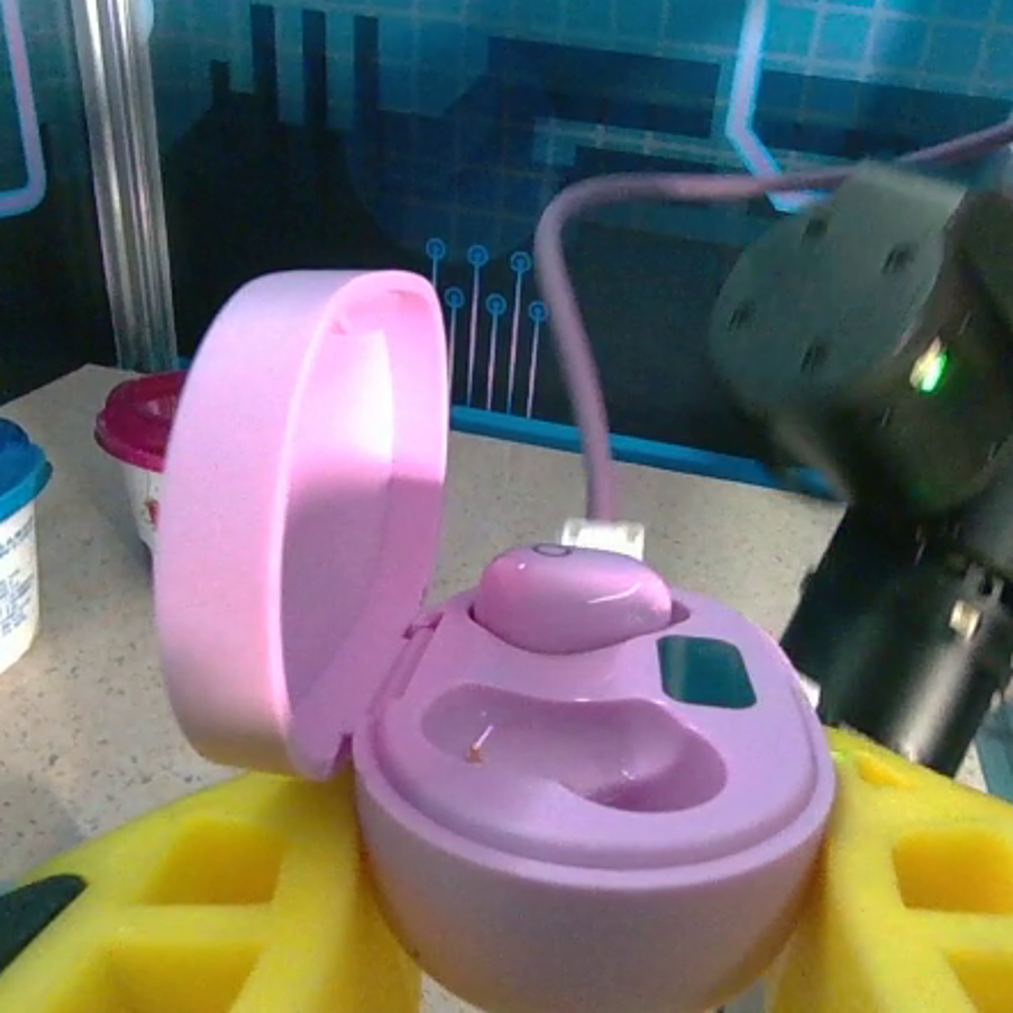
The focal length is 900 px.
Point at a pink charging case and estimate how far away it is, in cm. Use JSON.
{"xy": [587, 750], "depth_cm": 7.3}
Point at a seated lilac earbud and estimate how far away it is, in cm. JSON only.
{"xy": [551, 599], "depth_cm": 8.5}
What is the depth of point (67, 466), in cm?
61.7
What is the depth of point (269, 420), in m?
0.055
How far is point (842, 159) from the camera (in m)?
0.647
